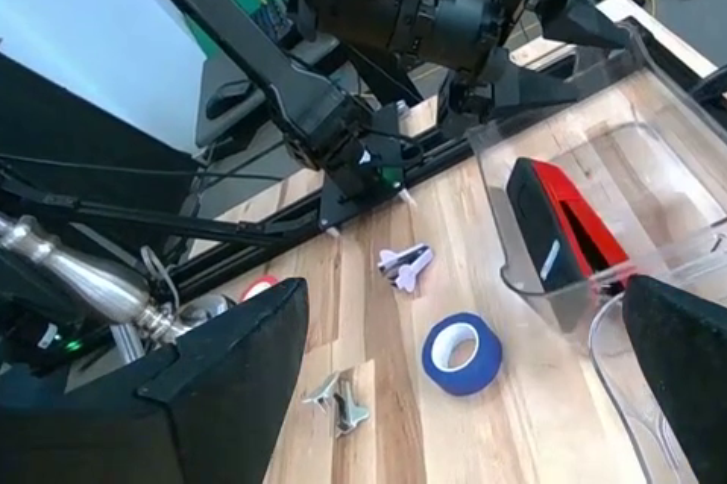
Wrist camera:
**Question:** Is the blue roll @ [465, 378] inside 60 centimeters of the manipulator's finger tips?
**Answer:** yes

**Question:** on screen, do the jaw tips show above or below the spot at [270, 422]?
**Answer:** above

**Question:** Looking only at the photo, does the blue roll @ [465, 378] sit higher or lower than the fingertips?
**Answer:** lower

